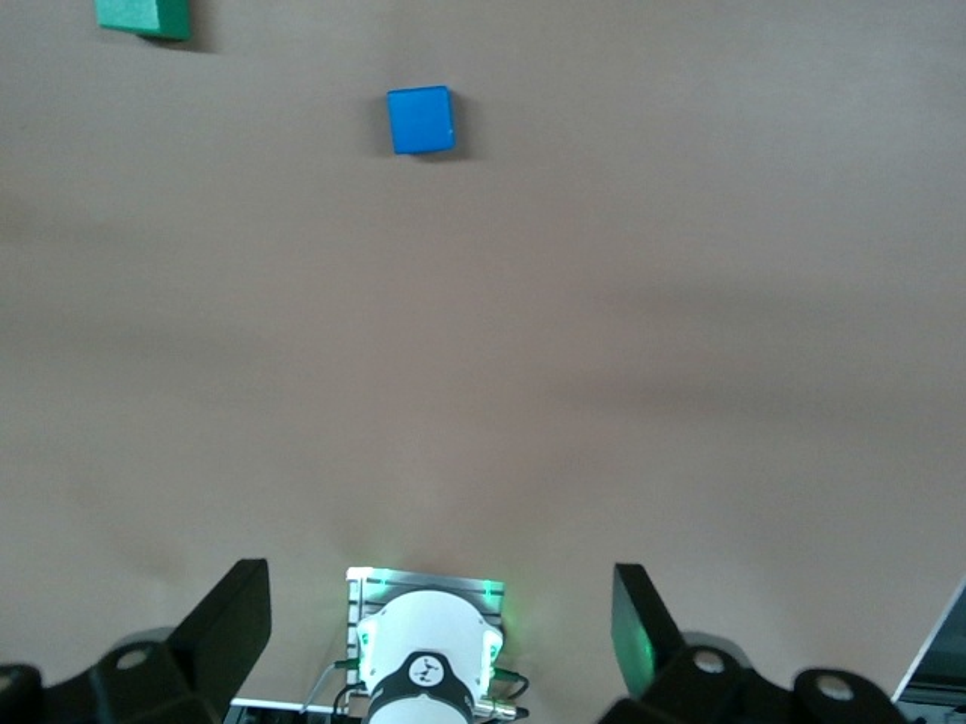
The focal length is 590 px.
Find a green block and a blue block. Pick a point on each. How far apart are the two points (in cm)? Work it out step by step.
Green block: pixel (169, 23), depth ~ 46.7 cm
Blue block: pixel (420, 112), depth ~ 47.9 cm
Offset across the image ~ 21.2 cm
Depth offset = 47.9 - 46.7 = 1.2 cm
Total distance = sqrt(offset across the image**2 + depth offset**2) = sqrt(21.2**2 + 1.2**2) = 21.2 cm
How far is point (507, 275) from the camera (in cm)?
57.8
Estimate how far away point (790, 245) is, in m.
0.564
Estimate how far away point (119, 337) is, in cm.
60.5
